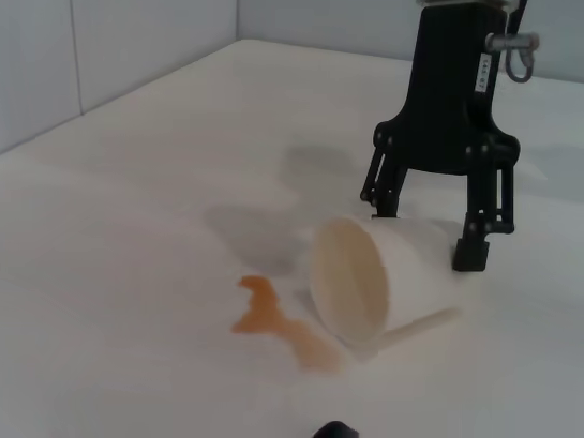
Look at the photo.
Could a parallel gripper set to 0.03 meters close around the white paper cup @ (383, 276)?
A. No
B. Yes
A
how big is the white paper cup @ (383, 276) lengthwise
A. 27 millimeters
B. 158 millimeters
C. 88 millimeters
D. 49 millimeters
C
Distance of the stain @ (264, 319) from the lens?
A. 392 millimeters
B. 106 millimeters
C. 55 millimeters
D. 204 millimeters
A
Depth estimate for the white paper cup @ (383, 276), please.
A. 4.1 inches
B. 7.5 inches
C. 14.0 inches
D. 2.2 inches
C
